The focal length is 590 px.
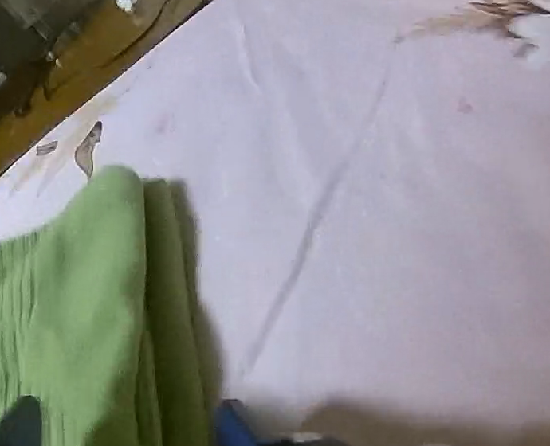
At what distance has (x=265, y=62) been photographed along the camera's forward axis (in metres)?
0.369

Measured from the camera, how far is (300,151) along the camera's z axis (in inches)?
11.51

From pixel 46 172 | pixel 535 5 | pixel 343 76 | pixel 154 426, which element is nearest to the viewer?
pixel 154 426

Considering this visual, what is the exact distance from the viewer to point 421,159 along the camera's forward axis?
24.7 centimetres

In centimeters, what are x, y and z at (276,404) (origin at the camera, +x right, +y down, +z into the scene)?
(0.2, 6.2, 19.9)

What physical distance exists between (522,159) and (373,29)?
14.9cm

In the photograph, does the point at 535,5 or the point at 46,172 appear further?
the point at 46,172

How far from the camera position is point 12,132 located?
833mm

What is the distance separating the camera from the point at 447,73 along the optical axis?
272 mm

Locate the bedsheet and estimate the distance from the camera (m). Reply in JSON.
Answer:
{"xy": [464, 210], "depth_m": 0.218}

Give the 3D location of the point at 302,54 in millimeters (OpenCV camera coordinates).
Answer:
(20, -102, 353)

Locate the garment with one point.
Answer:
(25, 306)

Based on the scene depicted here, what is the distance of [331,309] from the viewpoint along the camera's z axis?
0.720 feet

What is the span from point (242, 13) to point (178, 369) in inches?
12.27

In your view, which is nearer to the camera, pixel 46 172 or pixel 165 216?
pixel 165 216

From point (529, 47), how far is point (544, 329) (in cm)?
14.6

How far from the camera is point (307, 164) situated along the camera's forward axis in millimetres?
283

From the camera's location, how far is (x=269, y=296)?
0.782 ft

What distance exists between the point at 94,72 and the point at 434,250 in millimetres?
709
